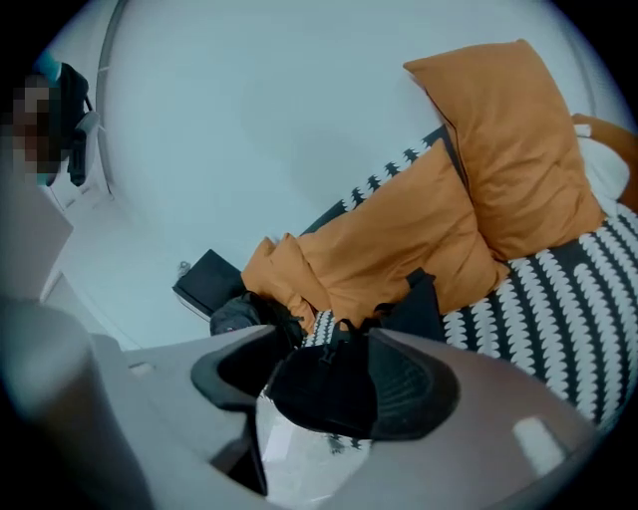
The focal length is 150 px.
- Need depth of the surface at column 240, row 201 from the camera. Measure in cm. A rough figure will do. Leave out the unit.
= 71
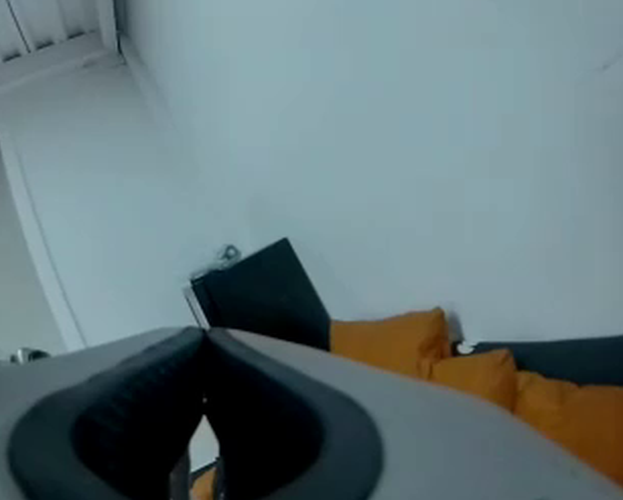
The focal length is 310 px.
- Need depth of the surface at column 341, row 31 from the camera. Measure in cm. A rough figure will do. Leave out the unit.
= 61
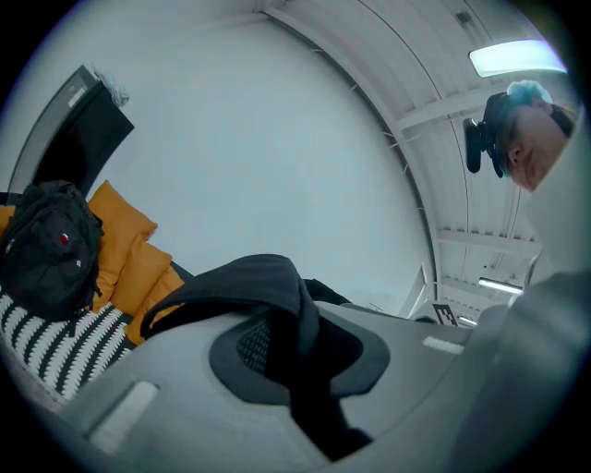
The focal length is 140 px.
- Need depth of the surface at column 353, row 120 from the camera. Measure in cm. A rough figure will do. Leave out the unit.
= 113
